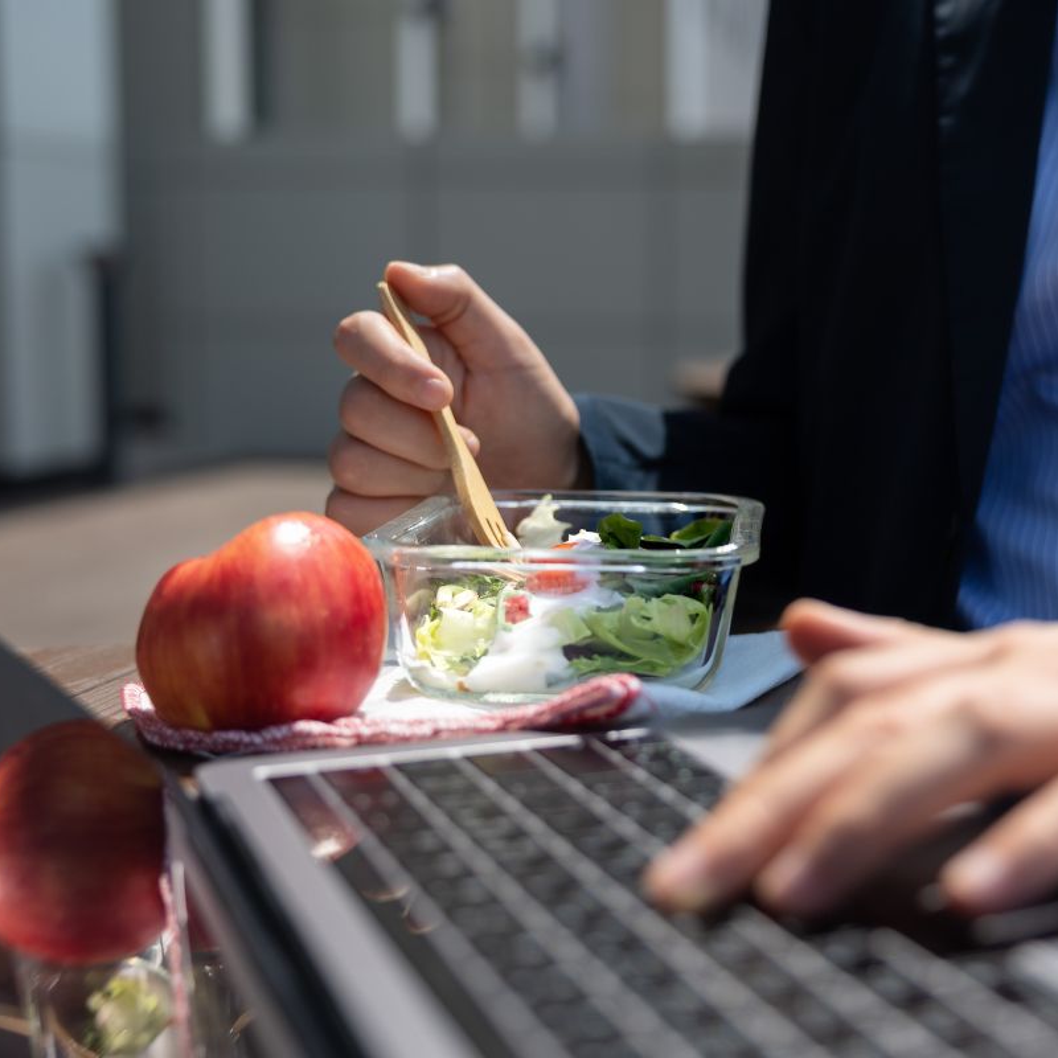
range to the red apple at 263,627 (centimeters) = 84.6
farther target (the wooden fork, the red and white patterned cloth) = wooden fork
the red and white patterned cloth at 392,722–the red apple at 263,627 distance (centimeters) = 5.4
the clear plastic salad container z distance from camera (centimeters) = 91.3
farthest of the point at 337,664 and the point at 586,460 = point at 586,460
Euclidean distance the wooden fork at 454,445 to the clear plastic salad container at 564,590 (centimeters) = 10.3
